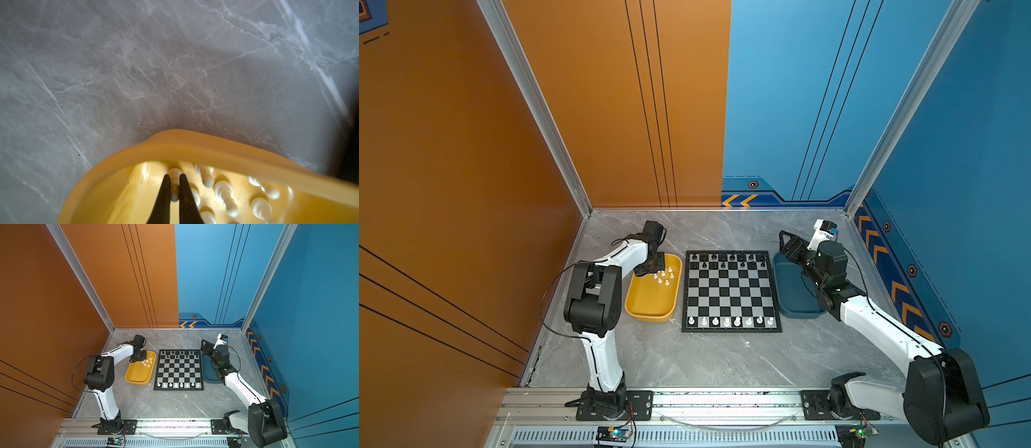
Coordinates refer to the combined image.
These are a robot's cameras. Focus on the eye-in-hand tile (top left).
the surface at (312, 170) depth value: 10.5 centimeters
the small white plastic chessman located at (174, 195) distance to camera: 8.6 centimeters
viewer distance to the surface at (247, 119): 10.4 centimeters
depth reading for the surface at (82, 89): 11.3 centimeters
straight-line distance the surface at (212, 130) to the small white plastic chessman located at (174, 195): 5.4 centimeters
sensor-to-surface at (267, 49) distance: 9.8 centimeters
